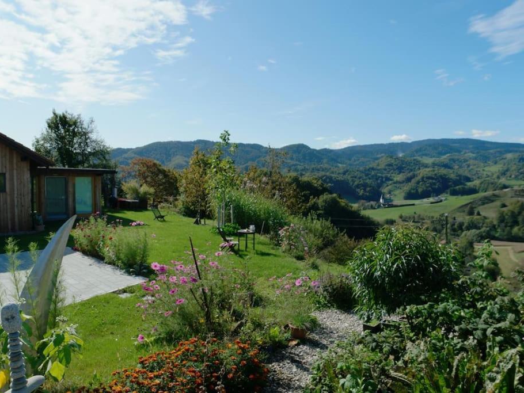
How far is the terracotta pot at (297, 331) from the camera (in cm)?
461.7
